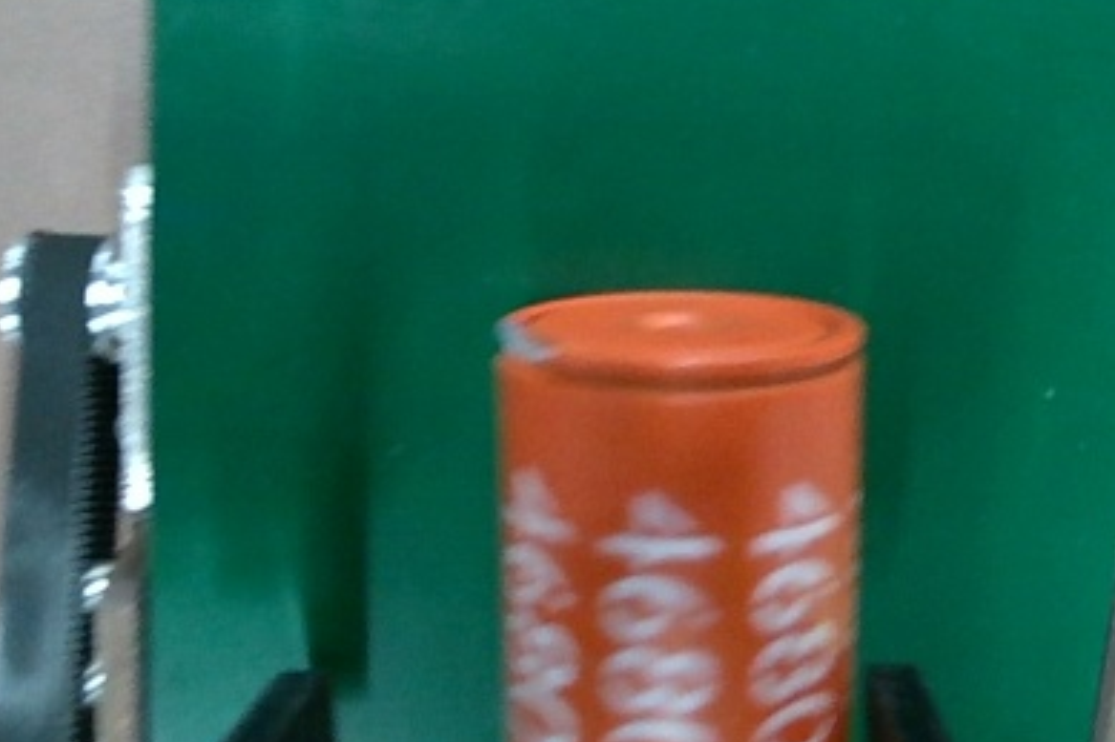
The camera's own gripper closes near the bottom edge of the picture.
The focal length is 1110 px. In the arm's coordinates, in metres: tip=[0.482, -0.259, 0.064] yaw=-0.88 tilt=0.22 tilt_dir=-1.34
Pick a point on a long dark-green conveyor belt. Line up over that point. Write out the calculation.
Long dark-green conveyor belt: at (695, 24)
Going straight down, the gripper lands at: (604, 710)
Gap right in the picture ≈ 0.016 m
Gap up in the picture ≈ 0.100 m
Picture right, in the arm's axes = (cos(yaw), sin(yaw)) = (cos(-0.88), sin(-0.88)) = (0.637, -0.771)
Picture up, in the arm's axes = (-sin(yaw), cos(yaw)) = (0.771, 0.637)
Move = gap right * picture right + gap up * picture up = 0.016 * (0.637, -0.771) + 0.100 * (0.771, 0.637) = (0.087, 0.051) m
Target = tip + move = (0.482, -0.259) + (0.087, 0.051) = (0.569, -0.208) m
Distance to move = sqrt(0.087^2 + 0.051^2) = 0.101 m
Lined up before moving (within 0.02 m)? 0.101 >= 0.02, so no
